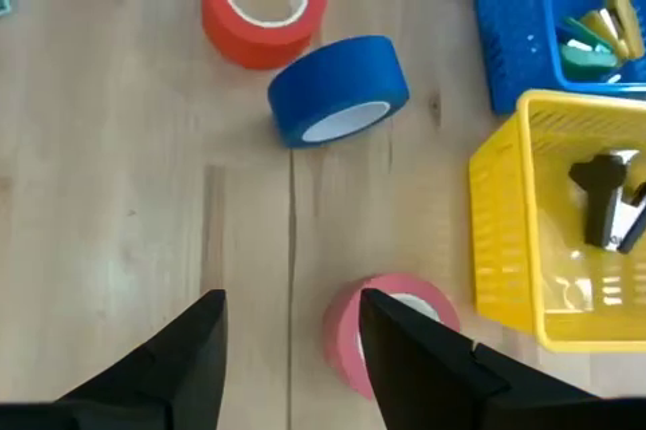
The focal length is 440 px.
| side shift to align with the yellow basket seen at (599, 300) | Right: 18.2 cm |
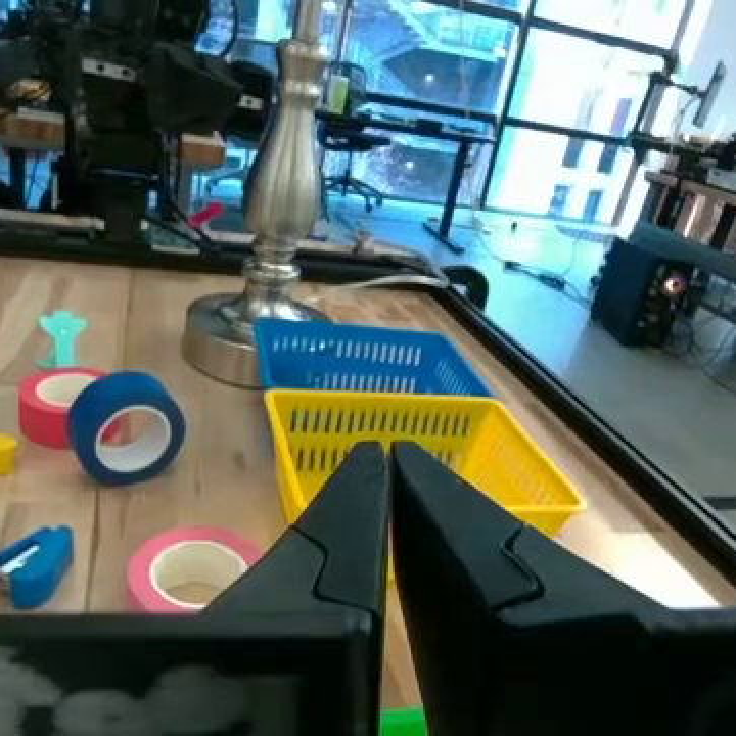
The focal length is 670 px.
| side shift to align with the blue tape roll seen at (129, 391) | Left: 12.3 cm |
